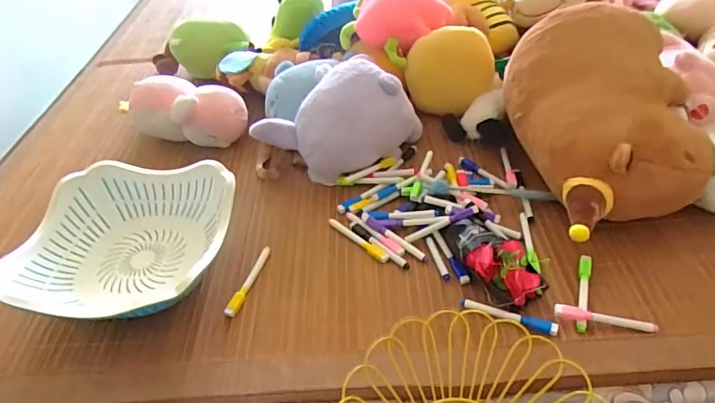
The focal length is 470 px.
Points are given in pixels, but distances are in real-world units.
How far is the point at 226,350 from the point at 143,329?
0.390ft

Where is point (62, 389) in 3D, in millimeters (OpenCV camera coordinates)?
(-342, 217, 548)

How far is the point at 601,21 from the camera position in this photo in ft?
2.176

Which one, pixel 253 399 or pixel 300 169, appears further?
pixel 300 169

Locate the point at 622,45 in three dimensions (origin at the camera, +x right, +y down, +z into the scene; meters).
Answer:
(0.362, -0.213, 0.644)

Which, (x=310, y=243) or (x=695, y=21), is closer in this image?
(x=310, y=243)

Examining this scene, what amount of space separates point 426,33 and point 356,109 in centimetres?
22.0

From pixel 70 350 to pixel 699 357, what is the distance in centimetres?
73.7

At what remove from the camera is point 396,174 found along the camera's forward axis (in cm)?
77.1

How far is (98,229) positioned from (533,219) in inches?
25.19

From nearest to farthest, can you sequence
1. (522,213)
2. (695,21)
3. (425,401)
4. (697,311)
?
1. (425,401)
2. (697,311)
3. (522,213)
4. (695,21)

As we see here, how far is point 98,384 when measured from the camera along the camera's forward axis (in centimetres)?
55.4

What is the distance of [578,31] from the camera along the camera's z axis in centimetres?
67.1

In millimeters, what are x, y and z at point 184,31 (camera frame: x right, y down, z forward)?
(-370, -363, 1014)

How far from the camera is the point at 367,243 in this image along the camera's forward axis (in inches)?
26.33

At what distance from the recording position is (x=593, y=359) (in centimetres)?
52.5

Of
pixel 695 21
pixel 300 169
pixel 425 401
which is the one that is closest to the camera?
pixel 425 401

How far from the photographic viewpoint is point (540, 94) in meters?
0.680

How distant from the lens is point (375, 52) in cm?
87.8

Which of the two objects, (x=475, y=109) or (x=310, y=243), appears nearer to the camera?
(x=310, y=243)

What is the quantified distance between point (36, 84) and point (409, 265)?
5.822 ft

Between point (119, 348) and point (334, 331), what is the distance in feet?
0.877

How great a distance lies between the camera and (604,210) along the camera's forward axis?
605 millimetres
